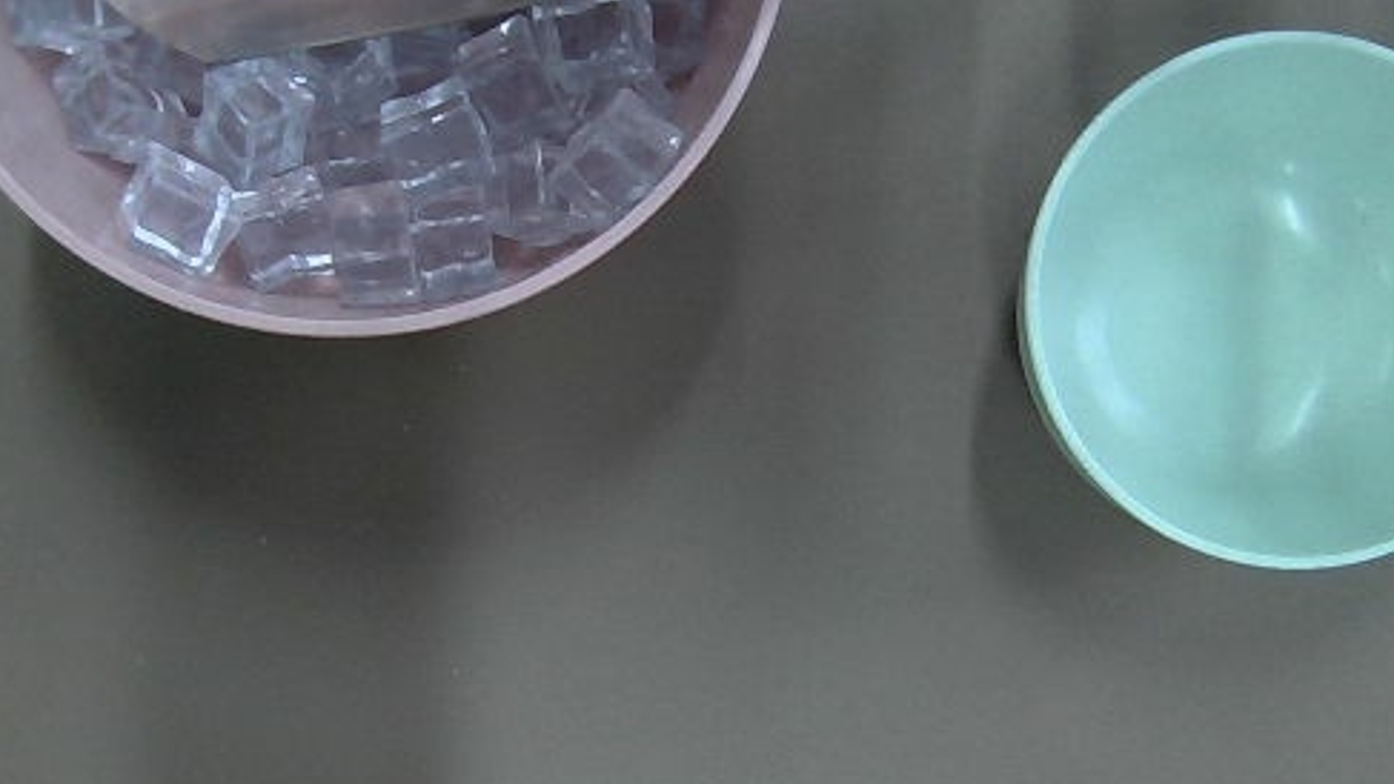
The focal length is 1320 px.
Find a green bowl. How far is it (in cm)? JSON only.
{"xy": [1275, 310], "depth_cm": 38.4}
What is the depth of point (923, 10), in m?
0.392
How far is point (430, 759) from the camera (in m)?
0.388
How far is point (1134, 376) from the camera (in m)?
0.385
